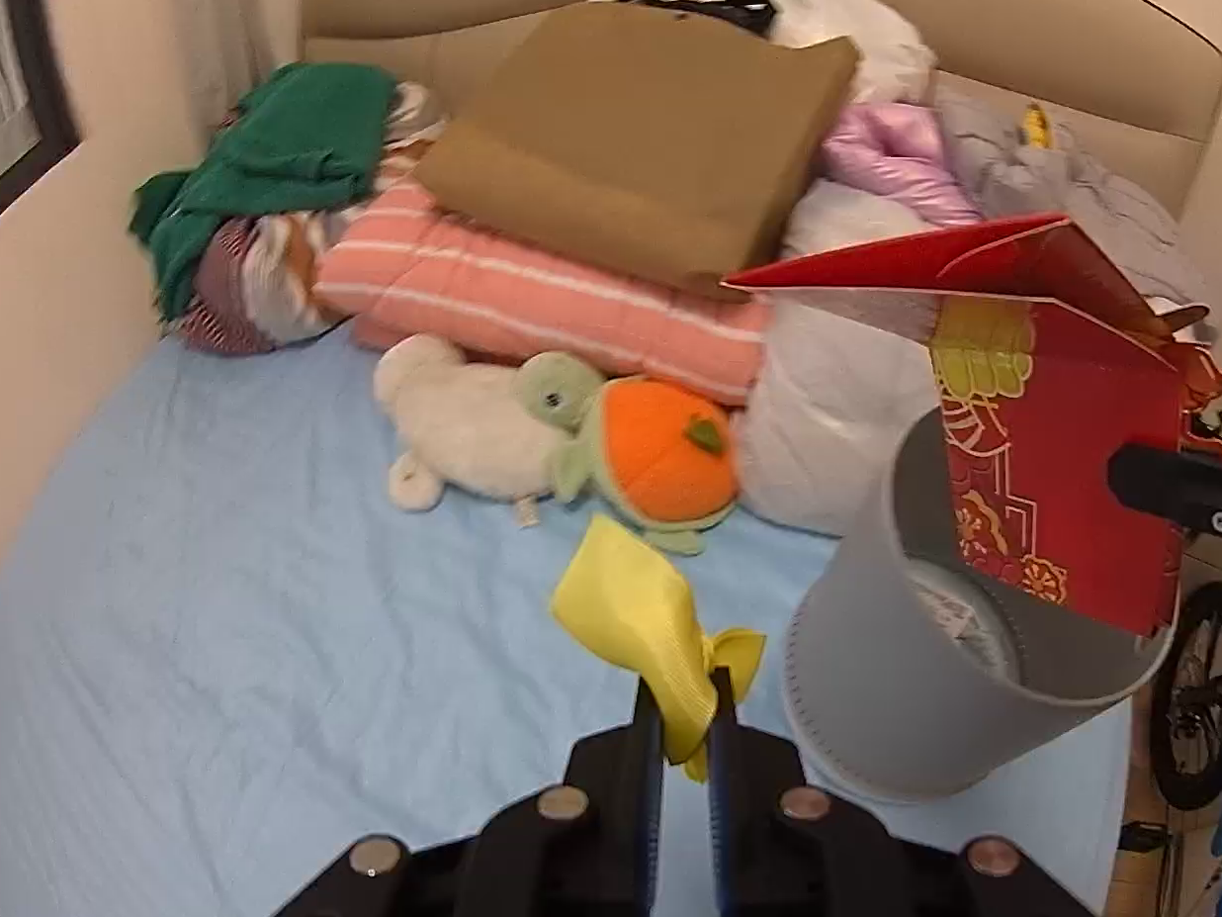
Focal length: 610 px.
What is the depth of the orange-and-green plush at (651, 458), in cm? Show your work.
Physical size: about 23.4 cm
Endpoints: (524, 399), (734, 497)
Apparent size = sqrt((734 - 524)^2 + (497 - 399)^2) = 232 px
Depth = focal length * physical size / apparent size = 610 * 23.4 / 232 = 61.5 cm
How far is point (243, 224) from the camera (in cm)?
64.1
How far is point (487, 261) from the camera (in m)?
0.594
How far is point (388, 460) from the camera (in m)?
0.662
